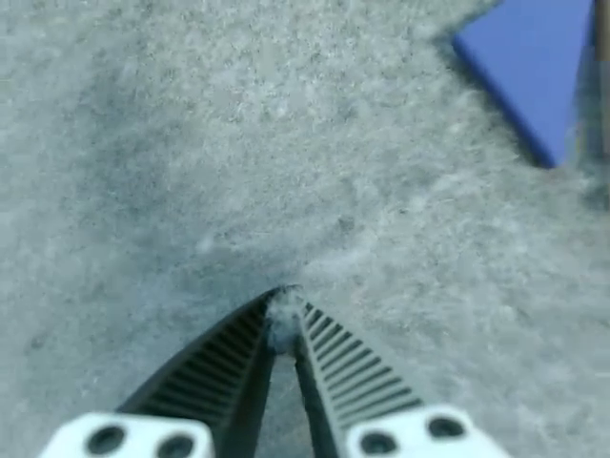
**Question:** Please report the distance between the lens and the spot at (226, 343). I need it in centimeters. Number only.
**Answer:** 10.3

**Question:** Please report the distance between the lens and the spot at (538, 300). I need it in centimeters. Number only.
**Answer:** 12.4

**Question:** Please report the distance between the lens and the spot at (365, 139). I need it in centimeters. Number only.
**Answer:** 14.3

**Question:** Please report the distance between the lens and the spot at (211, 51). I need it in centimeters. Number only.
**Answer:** 16.1

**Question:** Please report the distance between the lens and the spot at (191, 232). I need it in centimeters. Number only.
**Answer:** 15.5

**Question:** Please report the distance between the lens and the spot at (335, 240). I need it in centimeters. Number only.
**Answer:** 14.1

